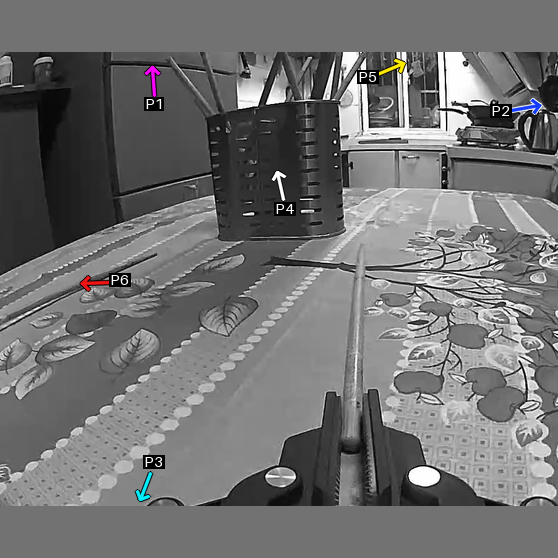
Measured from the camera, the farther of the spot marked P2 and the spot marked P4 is the spot marked P2.
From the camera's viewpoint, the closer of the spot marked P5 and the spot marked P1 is the spot marked P1.
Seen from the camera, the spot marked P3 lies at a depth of 102 mm.
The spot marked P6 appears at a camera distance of 342 mm.
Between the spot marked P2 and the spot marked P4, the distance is 2109 mm.
